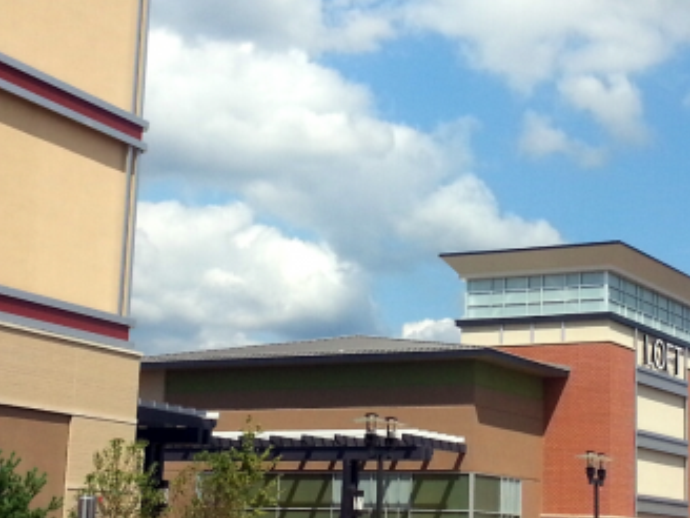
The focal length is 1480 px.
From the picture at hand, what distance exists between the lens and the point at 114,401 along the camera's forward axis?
90.9 feet

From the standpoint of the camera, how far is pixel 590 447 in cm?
5202

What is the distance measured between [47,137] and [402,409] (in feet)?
80.5

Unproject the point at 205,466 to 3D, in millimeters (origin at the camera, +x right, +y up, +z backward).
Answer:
(-2555, -3803, -27773)

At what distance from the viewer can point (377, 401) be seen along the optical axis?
4952cm

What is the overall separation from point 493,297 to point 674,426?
30.5 ft

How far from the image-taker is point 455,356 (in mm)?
47780

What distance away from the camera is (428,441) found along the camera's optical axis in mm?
45352

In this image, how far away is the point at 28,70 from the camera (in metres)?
25.9

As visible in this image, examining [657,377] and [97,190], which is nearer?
[97,190]

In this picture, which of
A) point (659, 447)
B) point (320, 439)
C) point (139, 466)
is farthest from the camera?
point (659, 447)

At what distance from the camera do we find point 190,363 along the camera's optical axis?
5239 cm

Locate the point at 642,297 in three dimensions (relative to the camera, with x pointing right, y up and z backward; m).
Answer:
(11.44, -1.51, -56.36)

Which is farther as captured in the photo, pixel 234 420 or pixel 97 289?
pixel 234 420

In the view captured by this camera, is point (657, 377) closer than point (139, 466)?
No

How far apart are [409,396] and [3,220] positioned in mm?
25463

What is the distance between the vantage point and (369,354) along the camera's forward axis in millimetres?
48850

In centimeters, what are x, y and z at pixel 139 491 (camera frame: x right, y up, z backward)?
(-319, -363, -2370)

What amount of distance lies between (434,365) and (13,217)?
2495 cm

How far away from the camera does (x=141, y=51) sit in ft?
95.2

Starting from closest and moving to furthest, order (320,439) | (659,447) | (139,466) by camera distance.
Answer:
(139,466), (320,439), (659,447)

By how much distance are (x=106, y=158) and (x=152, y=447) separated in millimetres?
15742

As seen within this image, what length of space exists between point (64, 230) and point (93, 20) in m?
4.06
